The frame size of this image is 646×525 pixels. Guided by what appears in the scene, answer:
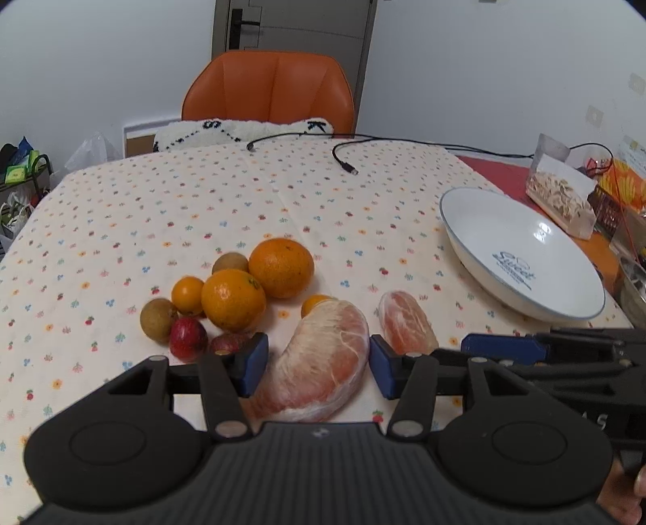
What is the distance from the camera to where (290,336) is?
0.181 metres

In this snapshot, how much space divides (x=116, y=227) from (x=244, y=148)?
0.243m

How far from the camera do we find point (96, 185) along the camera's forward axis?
0.994 ft

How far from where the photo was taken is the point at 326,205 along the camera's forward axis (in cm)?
30.5

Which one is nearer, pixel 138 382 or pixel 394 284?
pixel 138 382

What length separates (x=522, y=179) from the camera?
1.786ft

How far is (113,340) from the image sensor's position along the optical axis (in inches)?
6.11

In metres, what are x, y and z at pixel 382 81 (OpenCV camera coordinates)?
(0.338, -1.015, 1.365)

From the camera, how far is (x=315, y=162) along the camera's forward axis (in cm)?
39.9

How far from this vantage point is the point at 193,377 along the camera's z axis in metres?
0.093

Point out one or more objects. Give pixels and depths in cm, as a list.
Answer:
- orange chair [269, 88]: 73.5 cm
- smaller segment [406, 322]: 17.1 cm
- plate [484, 226]: 30.1 cm
- large peeled pomelo segment [324, 355]: 13.0 cm

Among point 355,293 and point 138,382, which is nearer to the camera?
point 138,382

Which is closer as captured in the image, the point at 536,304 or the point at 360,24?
the point at 536,304

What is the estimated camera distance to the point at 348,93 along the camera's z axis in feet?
2.286

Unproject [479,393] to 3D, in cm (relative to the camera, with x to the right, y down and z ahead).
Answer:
(4.4, 3.4, 7.0)

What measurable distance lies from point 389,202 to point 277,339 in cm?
21.9

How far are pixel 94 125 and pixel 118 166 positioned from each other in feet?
4.351

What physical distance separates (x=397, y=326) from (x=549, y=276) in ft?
0.740
